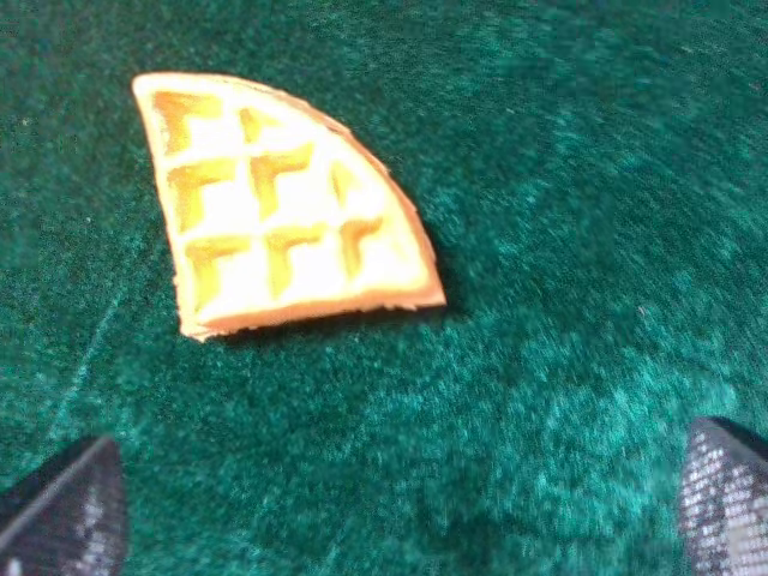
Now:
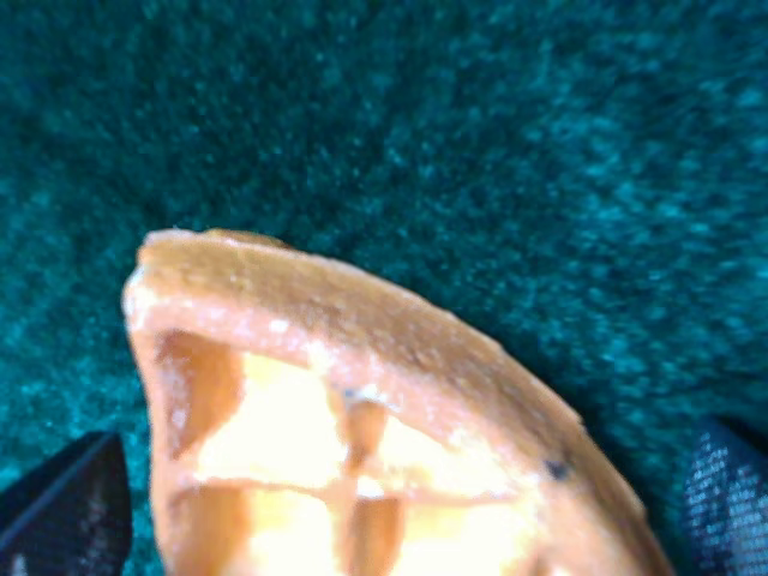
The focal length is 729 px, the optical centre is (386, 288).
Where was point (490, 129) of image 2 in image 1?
[295, 24]
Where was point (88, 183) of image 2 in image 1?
[101, 81]
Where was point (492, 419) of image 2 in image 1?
[302, 111]
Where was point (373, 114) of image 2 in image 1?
[239, 25]
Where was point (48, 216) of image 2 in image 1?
[82, 102]
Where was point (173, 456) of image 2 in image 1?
[166, 155]
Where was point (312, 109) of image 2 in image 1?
[209, 27]
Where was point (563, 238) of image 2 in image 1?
[340, 71]
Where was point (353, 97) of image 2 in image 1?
[228, 19]
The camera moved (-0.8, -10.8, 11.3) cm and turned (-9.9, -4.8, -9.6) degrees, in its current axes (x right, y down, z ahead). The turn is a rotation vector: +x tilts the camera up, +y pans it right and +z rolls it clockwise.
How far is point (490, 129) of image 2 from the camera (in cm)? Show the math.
In image 1: (295, 24)
Lens distortion: small
With the camera's turn undone = (295, 24) rotated by (9.9, 4.8, 9.6) degrees = (411, -135)
Parallax in y = -135 - 129 = -264 px
Pixels from centre = -135 - 288 = -423 px
Depth = (focal length · move down - pixels from centre · move ahead) / parallax = (729 · (-10.8) - (-423) · 11.3) / (-264) = (-7873.2 - (-4779.9)) / (-264) = -3093.3 / (-264) = 11.7 cm
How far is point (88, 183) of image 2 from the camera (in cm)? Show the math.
In image 1: (101, 81)
Lens distortion: small
With the camera's turn undone = (101, 81) rotated by (9.9, 4.8, 9.6) degrees = (202, -98)
Parallax in y = -98 - 183 = -281 px
Pixels from centre = -98 - 288 = -386 px
Depth = (focal length · move down - pixels from centre · move ahead) / parallax = (729 · (-10.8) - (-386) · 11.3) / (-281) = (-7873.2 - (-4361.8)) / (-281) = -3511.4 / (-281) = 12.5 cm
